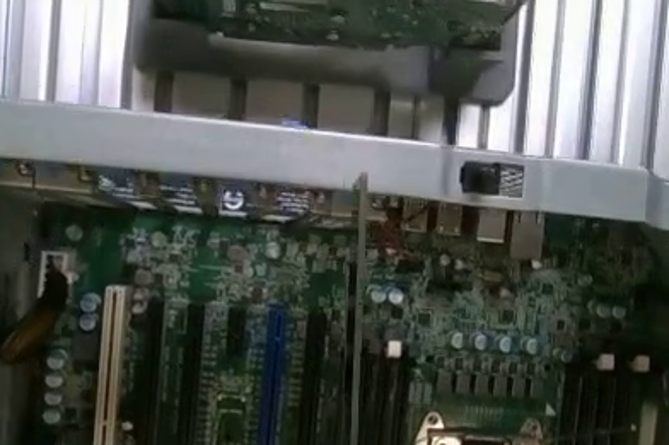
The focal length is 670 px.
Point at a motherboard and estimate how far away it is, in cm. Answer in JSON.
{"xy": [200, 358], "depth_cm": 34.1}
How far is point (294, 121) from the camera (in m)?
0.367
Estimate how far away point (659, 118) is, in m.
0.390
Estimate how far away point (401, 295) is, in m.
0.349
